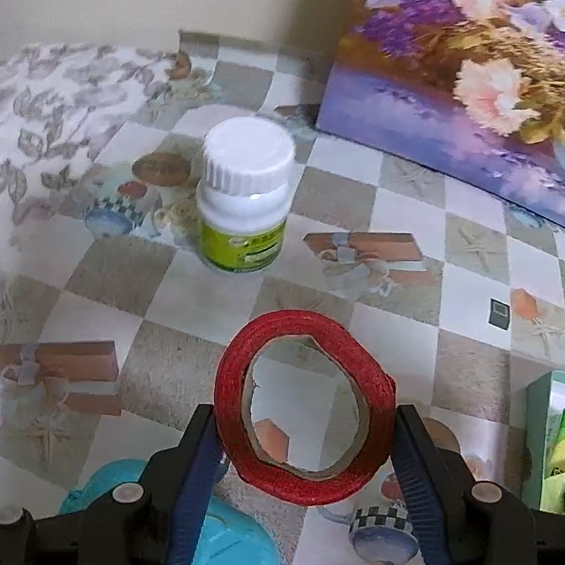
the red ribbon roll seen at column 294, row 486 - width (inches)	2.2
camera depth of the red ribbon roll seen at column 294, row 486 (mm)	111
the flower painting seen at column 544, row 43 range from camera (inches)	10.4
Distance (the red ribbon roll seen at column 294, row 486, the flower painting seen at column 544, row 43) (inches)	15.5
